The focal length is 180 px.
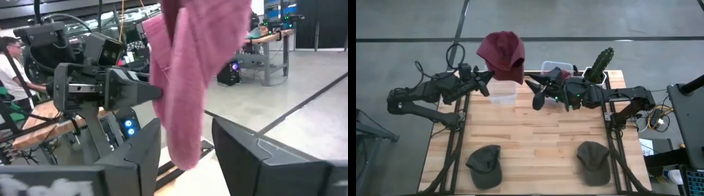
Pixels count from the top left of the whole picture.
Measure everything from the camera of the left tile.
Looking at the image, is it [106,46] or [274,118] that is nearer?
[106,46]

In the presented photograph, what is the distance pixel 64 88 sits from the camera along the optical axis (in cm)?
20.4

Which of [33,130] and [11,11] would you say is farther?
[11,11]

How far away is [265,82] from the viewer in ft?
11.215

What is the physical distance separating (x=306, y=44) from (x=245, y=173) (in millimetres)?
5979

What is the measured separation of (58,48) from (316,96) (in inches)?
133.17

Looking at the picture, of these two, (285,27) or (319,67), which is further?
(319,67)

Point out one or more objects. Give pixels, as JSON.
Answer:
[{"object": "hat", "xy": [198, 60]}]

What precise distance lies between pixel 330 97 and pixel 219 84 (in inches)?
76.45

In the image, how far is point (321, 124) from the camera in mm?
2094

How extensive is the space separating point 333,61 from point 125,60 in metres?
4.882

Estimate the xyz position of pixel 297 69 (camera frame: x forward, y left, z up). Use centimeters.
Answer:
(379.6, -271.0, 62.0)

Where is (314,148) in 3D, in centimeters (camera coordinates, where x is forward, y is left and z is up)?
(179.1, -144.7, -52.0)

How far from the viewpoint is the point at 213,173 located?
2.092ft

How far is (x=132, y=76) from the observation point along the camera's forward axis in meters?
0.280

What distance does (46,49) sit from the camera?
0.266 metres

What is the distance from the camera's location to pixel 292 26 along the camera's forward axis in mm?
3259

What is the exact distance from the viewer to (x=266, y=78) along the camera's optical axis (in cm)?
341.3
